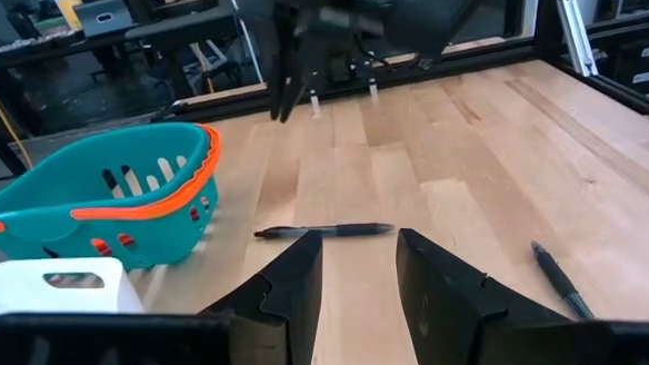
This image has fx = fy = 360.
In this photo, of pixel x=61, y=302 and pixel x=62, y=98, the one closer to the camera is pixel x=61, y=302.
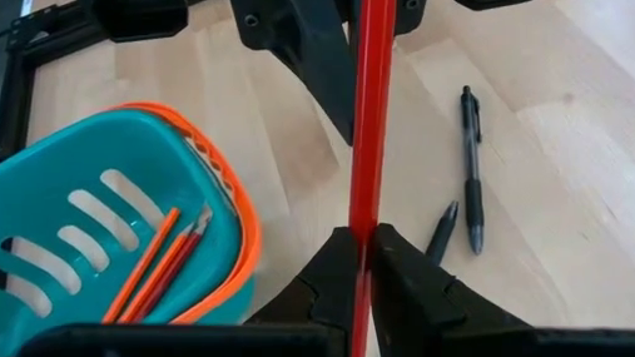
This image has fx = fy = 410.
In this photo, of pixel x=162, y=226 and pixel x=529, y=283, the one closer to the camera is pixel x=529, y=283.
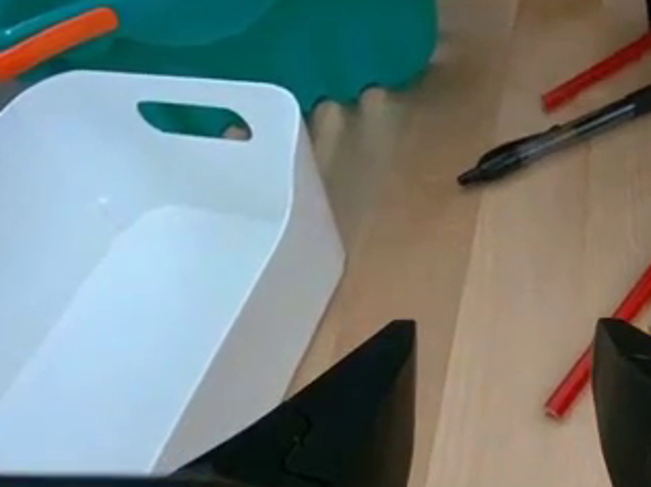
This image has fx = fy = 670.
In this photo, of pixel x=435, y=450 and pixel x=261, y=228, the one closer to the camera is pixel x=435, y=450.
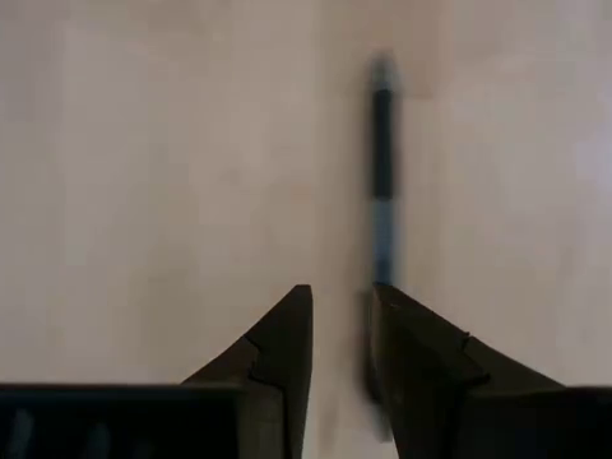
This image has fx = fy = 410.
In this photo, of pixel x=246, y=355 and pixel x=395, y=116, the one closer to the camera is pixel x=246, y=355.
